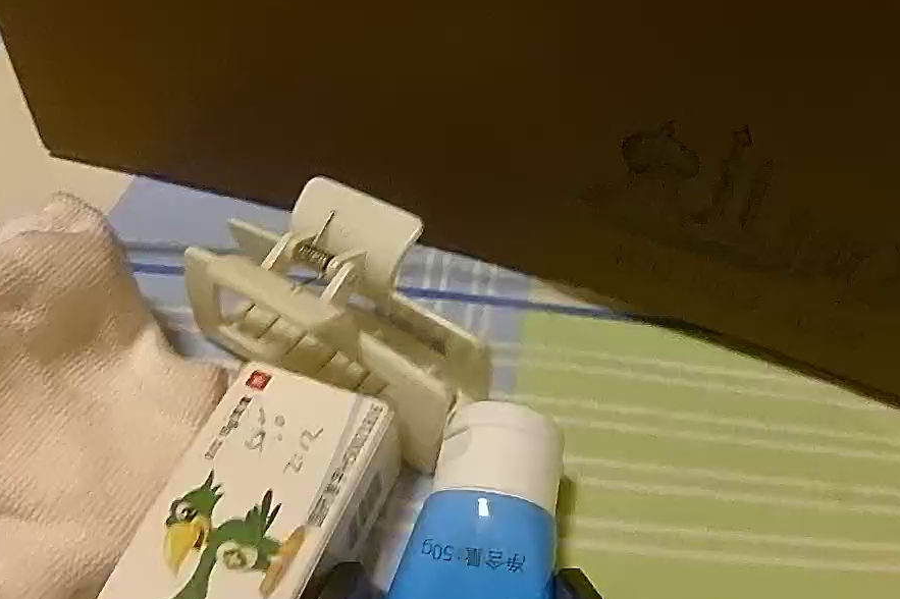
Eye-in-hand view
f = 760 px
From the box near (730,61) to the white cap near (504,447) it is 10 centimetres.
